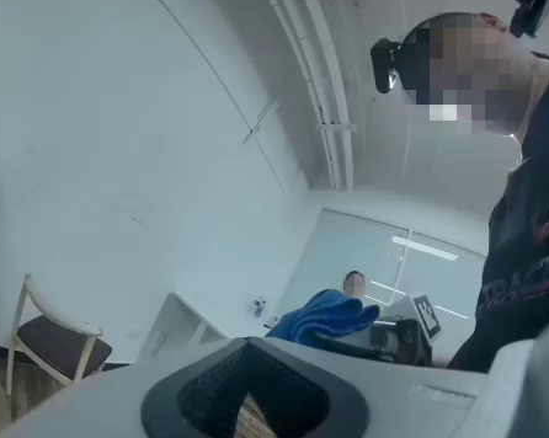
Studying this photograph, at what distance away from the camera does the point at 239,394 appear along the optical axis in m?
0.074

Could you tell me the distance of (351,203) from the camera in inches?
89.37

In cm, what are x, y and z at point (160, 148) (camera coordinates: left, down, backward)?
(63.0, -43.1, -92.7)

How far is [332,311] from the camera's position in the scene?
15.3 cm

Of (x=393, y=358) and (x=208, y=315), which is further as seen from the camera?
(x=208, y=315)

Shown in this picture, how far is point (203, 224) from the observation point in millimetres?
1265

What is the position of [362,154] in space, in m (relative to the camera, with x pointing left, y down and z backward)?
(-1.184, -0.880, -2.442)

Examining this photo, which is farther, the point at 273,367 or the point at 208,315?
the point at 208,315

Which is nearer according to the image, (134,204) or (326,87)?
(134,204)

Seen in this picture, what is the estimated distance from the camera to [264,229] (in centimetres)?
187.0

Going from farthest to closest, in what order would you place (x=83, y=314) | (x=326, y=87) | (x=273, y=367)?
(x=326, y=87) > (x=83, y=314) > (x=273, y=367)

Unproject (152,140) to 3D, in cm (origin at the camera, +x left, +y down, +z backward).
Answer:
(65.5, -46.3, -87.6)

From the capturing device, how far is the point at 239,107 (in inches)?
53.42

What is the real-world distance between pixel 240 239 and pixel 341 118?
56.34 inches

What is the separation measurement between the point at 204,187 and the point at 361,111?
6.197 feet

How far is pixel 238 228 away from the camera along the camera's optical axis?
156.4cm

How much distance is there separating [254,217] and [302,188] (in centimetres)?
95.0

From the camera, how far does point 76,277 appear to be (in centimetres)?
59.0

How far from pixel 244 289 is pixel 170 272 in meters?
0.877

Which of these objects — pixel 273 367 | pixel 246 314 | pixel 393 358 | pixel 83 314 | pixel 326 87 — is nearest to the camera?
pixel 273 367

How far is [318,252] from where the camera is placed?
2120 mm

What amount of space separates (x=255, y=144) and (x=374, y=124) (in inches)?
66.15

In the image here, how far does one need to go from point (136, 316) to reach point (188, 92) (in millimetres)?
1495
